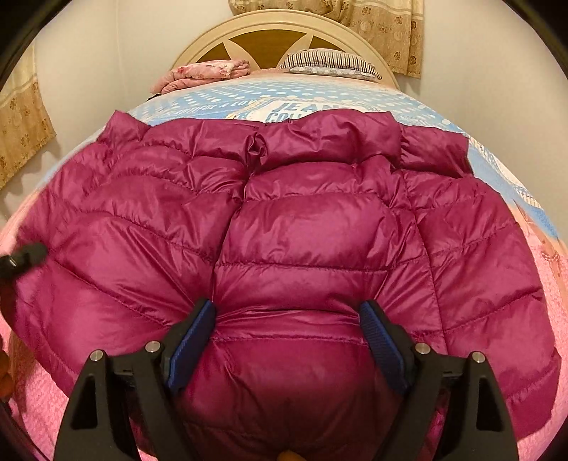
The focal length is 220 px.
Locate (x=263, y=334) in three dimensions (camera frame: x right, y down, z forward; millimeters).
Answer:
(-12, 46, 104)

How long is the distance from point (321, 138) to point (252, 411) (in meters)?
0.18

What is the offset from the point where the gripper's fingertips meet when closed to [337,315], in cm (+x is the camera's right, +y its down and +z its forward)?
(2.6, 0.2, -2.0)

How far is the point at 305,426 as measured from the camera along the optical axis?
73mm

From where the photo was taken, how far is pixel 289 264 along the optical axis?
12.0 cm

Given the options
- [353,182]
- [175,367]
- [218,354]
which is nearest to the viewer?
[175,367]

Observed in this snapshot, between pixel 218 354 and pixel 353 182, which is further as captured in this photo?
pixel 353 182

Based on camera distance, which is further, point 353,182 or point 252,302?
point 353,182

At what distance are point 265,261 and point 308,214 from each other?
3.7 centimetres

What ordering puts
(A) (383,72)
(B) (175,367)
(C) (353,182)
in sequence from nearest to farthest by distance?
(B) (175,367)
(C) (353,182)
(A) (383,72)

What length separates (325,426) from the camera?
0.07 metres

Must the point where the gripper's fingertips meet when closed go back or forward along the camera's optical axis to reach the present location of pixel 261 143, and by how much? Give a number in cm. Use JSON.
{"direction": "forward", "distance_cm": 3.5}

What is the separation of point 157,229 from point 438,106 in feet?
6.72

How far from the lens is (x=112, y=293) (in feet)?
0.33

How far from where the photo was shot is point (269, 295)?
0.11 meters

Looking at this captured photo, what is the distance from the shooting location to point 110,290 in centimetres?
10.2

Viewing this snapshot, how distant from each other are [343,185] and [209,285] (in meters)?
0.11

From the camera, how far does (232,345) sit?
0.329 ft

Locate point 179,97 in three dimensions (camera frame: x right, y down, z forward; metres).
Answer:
(-0.433, -0.589, 0.648)

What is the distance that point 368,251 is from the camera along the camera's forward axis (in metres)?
0.12

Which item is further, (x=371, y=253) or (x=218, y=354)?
(x=371, y=253)

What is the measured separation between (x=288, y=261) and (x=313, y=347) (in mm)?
48

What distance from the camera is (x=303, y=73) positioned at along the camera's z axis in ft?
3.25

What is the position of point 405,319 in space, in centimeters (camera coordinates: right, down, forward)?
(6.7, 4.3, 10.6)

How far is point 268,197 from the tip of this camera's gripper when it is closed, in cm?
7.3

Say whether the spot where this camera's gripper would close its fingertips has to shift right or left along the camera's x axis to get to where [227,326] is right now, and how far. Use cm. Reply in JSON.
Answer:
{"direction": "left", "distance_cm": 3.3}

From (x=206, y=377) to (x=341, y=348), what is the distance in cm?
6.7
